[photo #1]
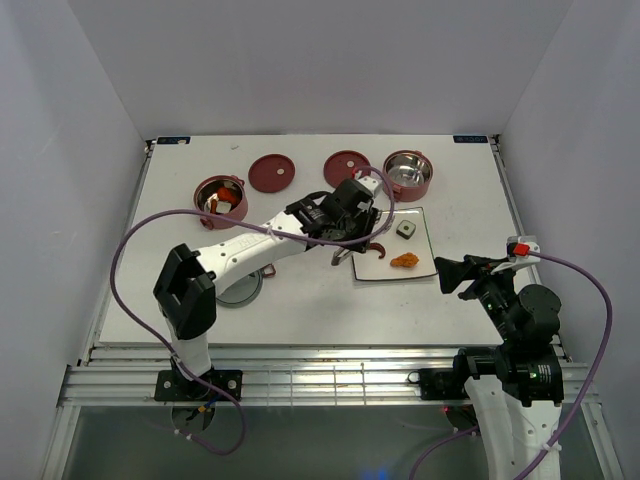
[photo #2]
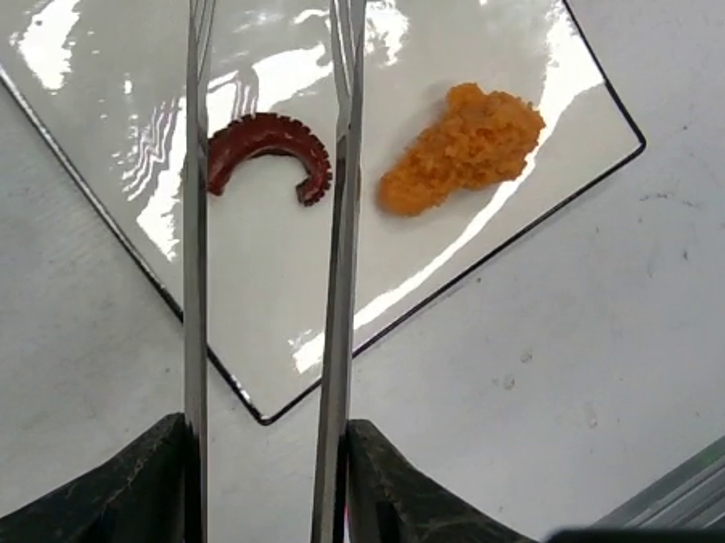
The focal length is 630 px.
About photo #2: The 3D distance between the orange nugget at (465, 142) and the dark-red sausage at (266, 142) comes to 3 in.
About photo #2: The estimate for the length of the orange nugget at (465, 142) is 2 in.
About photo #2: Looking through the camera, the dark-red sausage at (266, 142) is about 10 in away.
